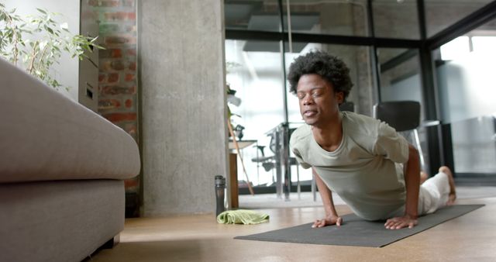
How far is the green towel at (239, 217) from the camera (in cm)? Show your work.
Edges: (216, 216), (269, 217)
Physical size: about 31.7 cm
Size in the image = sqrt((269 - 216)^2 + (217 - 216)^2) = 53 px
Focal length: about 410 px
Depth = focal length * physical size / size in the image = 410 * 31.7 / 53 = 245.2 cm
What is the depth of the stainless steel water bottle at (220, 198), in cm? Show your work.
Edges: (218, 175), (220, 213)
Physical size: about 26.7 cm
Size in the image = sqrt((220 - 218)^2 + (213 - 175)^2) = 38 px
Depth = focal length * physical size / size in the image = 410 * 26.7 / 38 = 288.1 cm
